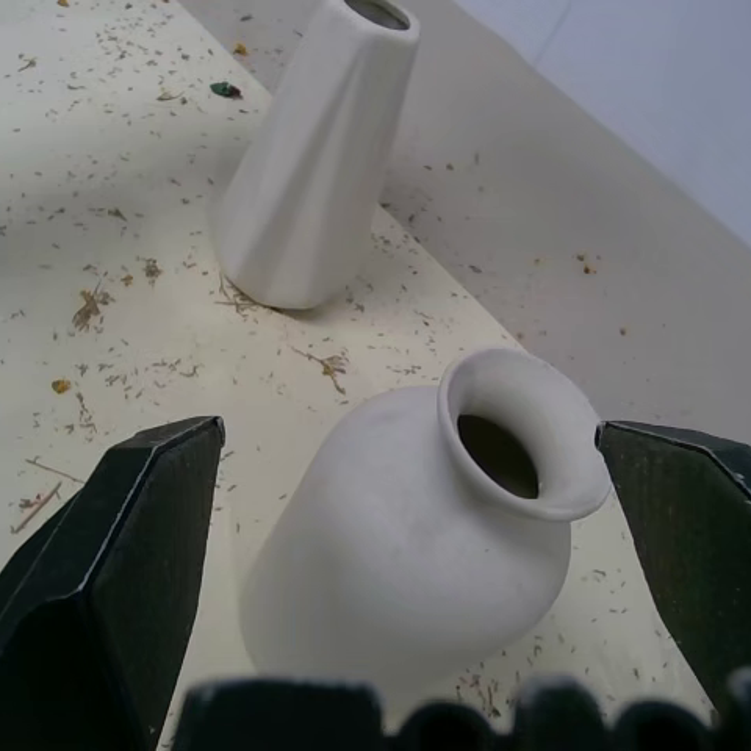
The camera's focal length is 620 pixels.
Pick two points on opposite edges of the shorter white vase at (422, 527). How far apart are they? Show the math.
True size ≈ 6.9 cm
Edges: (312, 464), (552, 601)
Size in pixels = √((552 - 312)² + (601 - 464)²) = 276 px
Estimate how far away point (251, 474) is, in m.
0.256
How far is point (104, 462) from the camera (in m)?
0.077
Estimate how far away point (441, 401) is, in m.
0.134
